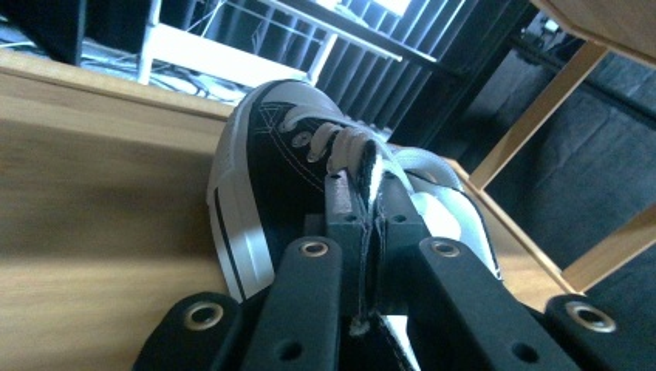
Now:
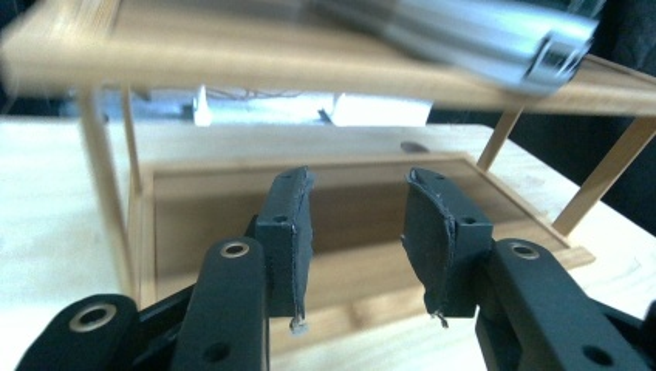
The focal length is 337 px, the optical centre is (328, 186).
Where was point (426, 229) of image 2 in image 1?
on the gripper
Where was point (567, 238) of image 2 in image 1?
out of view
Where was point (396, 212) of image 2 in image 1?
hidden
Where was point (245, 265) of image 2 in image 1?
on the gripper
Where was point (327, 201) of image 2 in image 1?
hidden
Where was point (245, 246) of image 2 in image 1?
on the gripper
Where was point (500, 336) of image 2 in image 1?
on the gripper
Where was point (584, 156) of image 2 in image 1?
hidden
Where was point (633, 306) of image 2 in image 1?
out of view
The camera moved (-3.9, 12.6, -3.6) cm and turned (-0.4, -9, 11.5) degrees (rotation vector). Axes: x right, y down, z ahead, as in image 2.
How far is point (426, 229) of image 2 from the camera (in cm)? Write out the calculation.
Match in image 1: it moves with the camera, so can't triangulate
Depth by eye: about 8.9 cm
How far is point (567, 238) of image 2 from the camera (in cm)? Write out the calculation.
Match in image 1: out of view, so can't triangulate
Depth by eye: about 39.5 cm
